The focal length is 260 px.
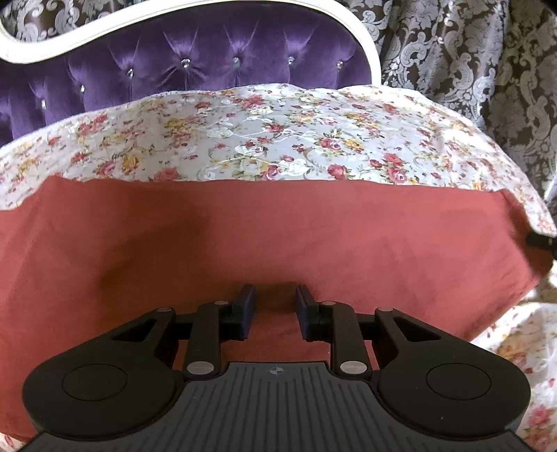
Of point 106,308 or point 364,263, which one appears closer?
point 106,308

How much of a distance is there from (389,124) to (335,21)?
0.789 feet

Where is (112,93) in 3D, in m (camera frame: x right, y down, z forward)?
(-0.278, -0.235, 0.328)

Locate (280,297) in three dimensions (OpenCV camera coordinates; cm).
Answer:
(0.2, 4.1, 15.6)

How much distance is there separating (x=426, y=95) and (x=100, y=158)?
2.438 feet

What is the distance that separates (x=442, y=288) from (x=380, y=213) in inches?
3.28

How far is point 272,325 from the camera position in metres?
0.145

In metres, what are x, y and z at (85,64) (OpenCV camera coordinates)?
(-0.326, -0.285, 0.279)

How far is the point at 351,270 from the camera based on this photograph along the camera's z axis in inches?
6.77

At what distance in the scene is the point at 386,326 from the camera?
77mm

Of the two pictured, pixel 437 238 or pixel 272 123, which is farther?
pixel 272 123

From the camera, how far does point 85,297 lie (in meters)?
0.136

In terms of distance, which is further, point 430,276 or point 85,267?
point 430,276

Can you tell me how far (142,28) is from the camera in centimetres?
28.2

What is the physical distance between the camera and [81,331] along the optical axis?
0.121m

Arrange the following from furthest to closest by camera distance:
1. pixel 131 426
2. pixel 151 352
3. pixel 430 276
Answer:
pixel 430 276
pixel 151 352
pixel 131 426

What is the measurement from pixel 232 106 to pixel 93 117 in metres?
0.223

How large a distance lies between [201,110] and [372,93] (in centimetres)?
33.1

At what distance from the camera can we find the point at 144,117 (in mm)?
295

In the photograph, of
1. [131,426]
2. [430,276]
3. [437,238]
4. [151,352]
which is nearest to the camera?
[131,426]

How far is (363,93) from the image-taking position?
432mm

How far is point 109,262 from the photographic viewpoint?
15.5 cm

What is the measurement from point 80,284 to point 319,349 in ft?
0.539
